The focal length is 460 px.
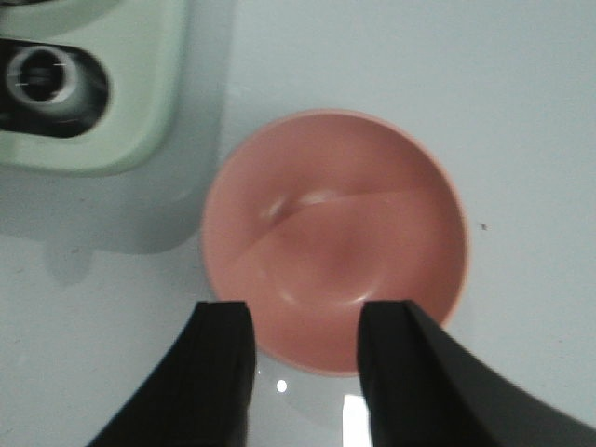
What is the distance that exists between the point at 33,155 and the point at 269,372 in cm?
18.0

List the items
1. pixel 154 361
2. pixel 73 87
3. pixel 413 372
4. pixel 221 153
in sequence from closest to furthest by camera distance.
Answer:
pixel 413 372 < pixel 73 87 < pixel 154 361 < pixel 221 153

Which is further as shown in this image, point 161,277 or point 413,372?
point 161,277

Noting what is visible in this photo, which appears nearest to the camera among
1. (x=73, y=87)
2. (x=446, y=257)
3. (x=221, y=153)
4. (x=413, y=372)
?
(x=413, y=372)

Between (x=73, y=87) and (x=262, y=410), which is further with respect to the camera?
(x=262, y=410)

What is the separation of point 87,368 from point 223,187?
5.75 inches

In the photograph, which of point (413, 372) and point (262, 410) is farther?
point (262, 410)

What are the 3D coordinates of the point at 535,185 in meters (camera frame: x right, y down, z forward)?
(0.153, -0.017, 0.294)

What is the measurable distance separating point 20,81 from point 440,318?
9.68 inches

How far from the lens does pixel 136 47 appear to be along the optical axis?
0.820 feet

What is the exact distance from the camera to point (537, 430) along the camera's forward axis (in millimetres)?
66

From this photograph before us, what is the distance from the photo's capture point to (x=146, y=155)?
258 millimetres

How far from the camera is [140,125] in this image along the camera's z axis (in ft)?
0.803

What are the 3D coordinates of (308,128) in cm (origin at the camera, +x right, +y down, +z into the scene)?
(0.7, -4.5, 24.8)

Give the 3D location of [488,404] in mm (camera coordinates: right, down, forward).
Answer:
(30, 30, 72)

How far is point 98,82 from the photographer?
24.5 cm

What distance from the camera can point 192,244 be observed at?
0.294 meters

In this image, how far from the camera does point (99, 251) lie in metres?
0.294

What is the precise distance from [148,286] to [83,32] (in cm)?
15.1

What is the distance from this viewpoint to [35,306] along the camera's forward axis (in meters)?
0.289

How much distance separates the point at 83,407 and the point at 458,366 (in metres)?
0.268

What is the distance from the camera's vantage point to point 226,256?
0.824 feet

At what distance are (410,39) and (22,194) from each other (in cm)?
27.5
